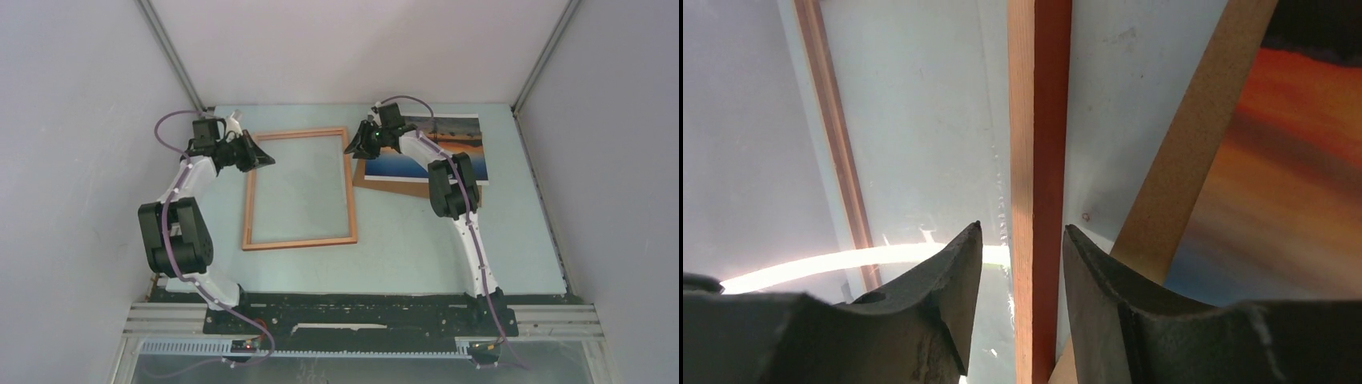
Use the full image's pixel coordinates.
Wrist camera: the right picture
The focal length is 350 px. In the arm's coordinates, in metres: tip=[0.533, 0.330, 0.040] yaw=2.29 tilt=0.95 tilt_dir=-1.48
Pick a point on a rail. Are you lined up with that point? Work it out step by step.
Rail: pixel (1039, 160)
Where the gripper would land, going straight down: (1023, 230)
Error right in the picture ~ 0.006 m
Error up in the picture ~ 0.032 m
Picture right, in the arm's axes = (cos(yaw), sin(yaw)) = (cos(2.29), sin(2.29)) = (-0.659, 0.752)
Picture up, in the arm's axes = (-sin(yaw), cos(yaw)) = (-0.752, -0.659)
Move = error right * picture right + error up * picture up = 0.006 * (-0.659, 0.752) + 0.032 * (-0.752, -0.659) = (-0.028, -0.017) m
Goal = tip + move = (0.533, 0.330) + (-0.028, -0.017) = (0.505, 0.313) m
Distance to move = sqrt((-0.028)**2 + (-0.017)**2) = 0.033 m
Lined up (within 0.02 m)? 0.033 >= 0.02, so no
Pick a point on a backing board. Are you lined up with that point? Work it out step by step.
Backing board: pixel (1196, 160)
Where the gripper would land, going straight down: (1023, 230)
Error right in the picture ~ 0.060 m
Error up in the picture ~ 0.043 m
Picture right, in the arm's axes = (cos(yaw), sin(yaw)) = (cos(2.29), sin(2.29)) = (-0.659, 0.752)
Picture up, in the arm's axes = (-sin(yaw), cos(yaw)) = (-0.752, -0.659)
Move = error right * picture right + error up * picture up = 0.060 * (-0.659, 0.752) + 0.043 * (-0.752, -0.659) = (-0.072, 0.017) m
Goal = tip + move = (0.533, 0.330) + (-0.072, 0.017) = (0.461, 0.347) m
Distance to move = sqrt((-0.072)**2 + 0.017**2) = 0.074 m
Lined up (within 0.02 m)? 0.074 >= 0.02, so no
